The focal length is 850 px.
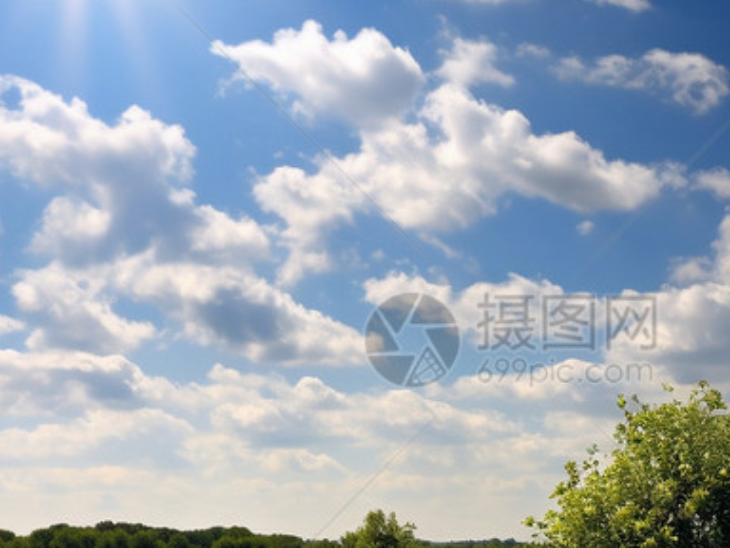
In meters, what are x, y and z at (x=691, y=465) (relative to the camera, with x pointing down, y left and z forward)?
(5.24, -8.72, 21.19)

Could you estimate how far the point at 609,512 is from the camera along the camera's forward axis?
21.6 m

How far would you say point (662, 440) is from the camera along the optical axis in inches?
856

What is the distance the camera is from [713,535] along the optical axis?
66.9 ft

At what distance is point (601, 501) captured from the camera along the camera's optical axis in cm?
2156

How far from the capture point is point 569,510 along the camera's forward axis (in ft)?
72.2

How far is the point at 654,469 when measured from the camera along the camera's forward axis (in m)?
21.6

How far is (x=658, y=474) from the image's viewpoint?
846 inches

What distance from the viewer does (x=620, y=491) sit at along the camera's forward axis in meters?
21.5

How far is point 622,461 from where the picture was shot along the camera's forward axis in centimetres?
2204
